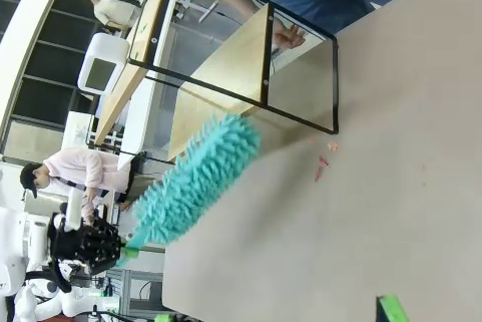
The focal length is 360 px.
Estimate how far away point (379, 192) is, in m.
0.512
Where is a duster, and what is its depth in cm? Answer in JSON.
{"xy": [193, 183], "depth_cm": 58.4}
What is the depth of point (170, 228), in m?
0.622
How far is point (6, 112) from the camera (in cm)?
440.6
